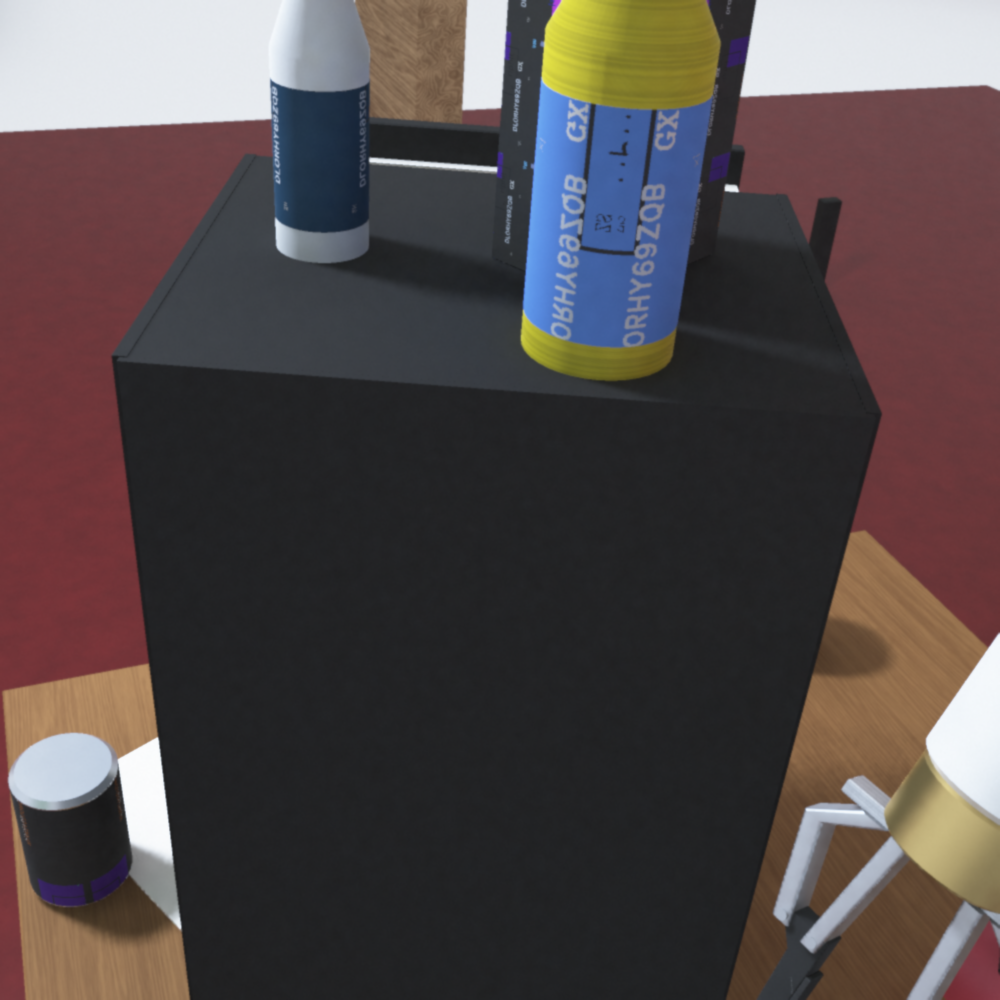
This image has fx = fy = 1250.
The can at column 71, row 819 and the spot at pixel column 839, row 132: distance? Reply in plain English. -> Around 527.7 cm, point to point.
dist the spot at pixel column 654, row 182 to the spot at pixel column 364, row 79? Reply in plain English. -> Best guess: 16.4 cm.
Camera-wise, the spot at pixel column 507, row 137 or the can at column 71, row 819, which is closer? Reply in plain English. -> The spot at pixel column 507, row 137 is nearer the lens.
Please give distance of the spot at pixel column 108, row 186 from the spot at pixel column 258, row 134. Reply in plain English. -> It comes to 79.3 cm.
